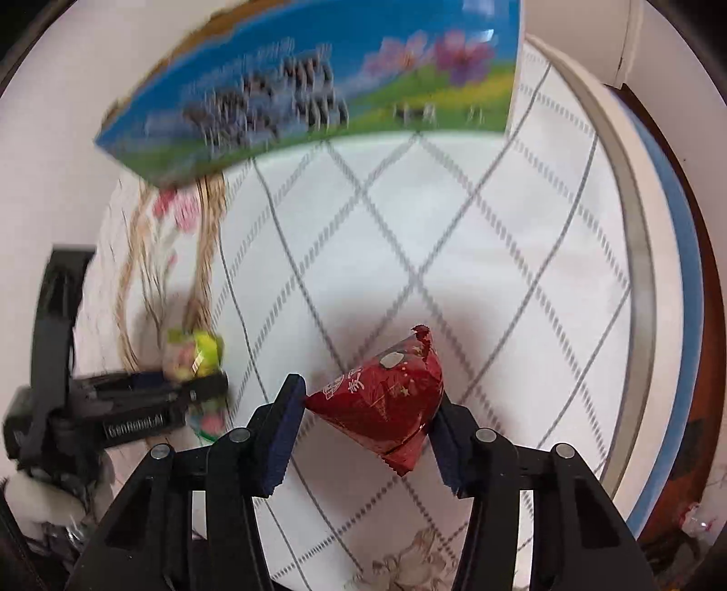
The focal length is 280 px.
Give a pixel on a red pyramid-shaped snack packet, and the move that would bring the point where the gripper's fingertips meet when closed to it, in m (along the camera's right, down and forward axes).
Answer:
[386, 404], offset (0.007, -0.005, -0.041)

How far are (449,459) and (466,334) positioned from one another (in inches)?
3.10

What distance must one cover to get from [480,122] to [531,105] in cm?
5.8

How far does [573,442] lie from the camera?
11.6 centimetres

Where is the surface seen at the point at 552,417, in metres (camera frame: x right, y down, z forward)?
(0.108, 0.061, 0.122)

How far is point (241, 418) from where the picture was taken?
18.0 centimetres

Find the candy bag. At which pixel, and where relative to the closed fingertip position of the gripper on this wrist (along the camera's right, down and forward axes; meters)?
(193,359), offset (-0.127, 0.002, 0.052)

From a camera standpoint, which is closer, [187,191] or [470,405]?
[470,405]

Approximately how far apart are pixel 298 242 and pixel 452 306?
103 mm

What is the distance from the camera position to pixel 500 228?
14.1 centimetres

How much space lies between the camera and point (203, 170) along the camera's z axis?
0.689ft

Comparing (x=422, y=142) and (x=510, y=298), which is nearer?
(x=510, y=298)

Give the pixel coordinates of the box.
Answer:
[318,91]

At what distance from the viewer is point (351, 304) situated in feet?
0.515

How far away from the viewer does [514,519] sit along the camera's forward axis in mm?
41

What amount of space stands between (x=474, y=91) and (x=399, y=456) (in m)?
0.193

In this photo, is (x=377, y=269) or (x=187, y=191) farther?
(x=187, y=191)

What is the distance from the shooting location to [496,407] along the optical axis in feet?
0.427

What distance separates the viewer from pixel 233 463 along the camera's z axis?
2.34 inches

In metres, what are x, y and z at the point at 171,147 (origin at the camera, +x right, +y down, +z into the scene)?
(-0.163, -0.138, 0.169)
